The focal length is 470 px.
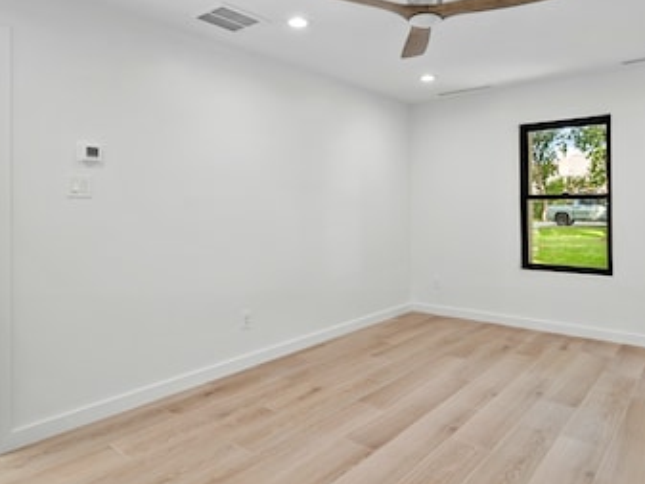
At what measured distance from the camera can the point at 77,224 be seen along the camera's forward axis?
2933 mm

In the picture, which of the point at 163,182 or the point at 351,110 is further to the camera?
the point at 351,110

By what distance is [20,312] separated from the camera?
273 cm

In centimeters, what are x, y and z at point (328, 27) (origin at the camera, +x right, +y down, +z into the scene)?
(6, -149, 325)

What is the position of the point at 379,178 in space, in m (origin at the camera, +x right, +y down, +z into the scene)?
(0.67, -0.71, 5.20)

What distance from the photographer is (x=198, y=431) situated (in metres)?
2.78

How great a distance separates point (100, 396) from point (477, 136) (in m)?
4.21

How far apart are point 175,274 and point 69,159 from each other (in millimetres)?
978

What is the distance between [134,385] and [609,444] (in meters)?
2.84

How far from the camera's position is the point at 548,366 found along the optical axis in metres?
3.61

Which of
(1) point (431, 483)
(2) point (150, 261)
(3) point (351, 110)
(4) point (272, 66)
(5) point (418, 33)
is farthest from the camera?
(3) point (351, 110)

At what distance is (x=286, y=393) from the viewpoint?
10.8 feet

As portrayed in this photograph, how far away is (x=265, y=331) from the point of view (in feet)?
13.2

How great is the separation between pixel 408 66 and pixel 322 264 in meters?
1.98

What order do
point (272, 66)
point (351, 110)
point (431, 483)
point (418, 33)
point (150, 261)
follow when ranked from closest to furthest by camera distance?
point (431, 483) → point (418, 33) → point (150, 261) → point (272, 66) → point (351, 110)

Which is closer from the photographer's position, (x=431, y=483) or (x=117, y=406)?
(x=431, y=483)

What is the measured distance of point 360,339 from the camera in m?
4.57

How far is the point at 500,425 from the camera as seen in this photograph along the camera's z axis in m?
2.68

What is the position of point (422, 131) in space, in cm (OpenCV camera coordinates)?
(122, -133, 552)

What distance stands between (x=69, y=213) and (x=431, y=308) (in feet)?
12.9

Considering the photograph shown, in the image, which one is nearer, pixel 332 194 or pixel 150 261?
pixel 150 261

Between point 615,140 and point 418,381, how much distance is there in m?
2.89

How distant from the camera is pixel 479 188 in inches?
199
